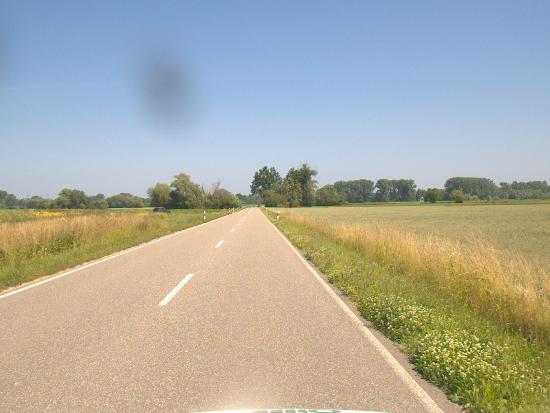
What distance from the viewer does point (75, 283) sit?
35.8 feet

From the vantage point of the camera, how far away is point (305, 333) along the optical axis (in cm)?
674

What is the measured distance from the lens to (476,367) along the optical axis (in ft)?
15.8

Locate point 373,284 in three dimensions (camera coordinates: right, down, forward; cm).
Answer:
(171, 129, 965)

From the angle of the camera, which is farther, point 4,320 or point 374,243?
point 374,243

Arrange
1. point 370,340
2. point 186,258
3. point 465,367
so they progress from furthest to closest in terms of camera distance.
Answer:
point 186,258 > point 370,340 > point 465,367

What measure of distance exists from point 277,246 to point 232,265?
6780 mm

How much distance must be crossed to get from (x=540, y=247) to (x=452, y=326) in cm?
2045

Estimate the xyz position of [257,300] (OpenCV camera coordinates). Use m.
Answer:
(-0.28, 1.46, 8.97)

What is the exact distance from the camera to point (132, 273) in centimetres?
1256

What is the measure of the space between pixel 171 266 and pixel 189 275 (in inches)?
74.0

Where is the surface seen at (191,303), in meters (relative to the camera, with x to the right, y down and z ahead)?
(-1.32, 1.46, 8.74)

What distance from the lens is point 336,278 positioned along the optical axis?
438 inches

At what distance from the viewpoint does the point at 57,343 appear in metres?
6.17

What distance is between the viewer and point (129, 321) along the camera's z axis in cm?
735

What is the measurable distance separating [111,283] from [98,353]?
556 cm

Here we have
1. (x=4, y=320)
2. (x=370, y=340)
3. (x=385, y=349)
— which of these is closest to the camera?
(x=385, y=349)

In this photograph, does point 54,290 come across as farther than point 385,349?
Yes

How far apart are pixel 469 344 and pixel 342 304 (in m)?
3.32

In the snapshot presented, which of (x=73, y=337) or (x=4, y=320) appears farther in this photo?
(x=4, y=320)

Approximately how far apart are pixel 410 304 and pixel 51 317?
16.1 feet

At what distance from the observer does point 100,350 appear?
5.87 m

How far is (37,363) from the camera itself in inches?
212
